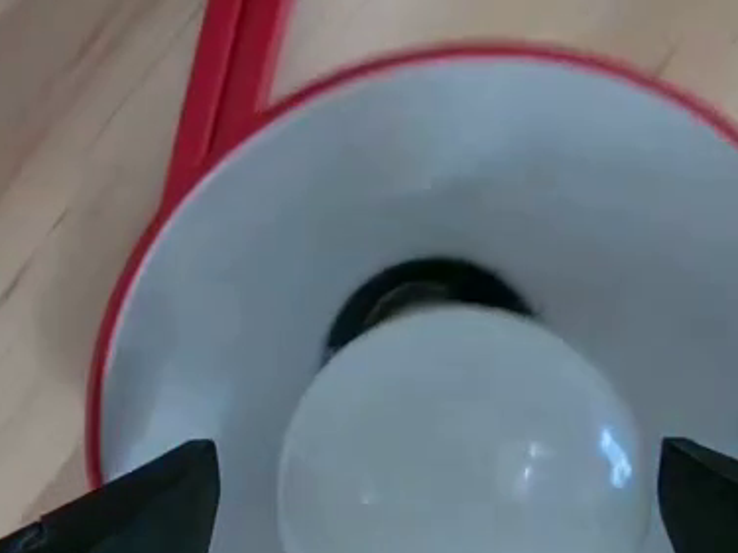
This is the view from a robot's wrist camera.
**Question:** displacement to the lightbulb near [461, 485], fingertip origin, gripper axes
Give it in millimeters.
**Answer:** right by 3mm, down by 0mm, back by 7mm

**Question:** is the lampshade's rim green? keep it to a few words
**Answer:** No, the rim is red

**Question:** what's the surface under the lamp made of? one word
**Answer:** Wood

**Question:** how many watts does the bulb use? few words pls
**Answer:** Can't tell from the photo

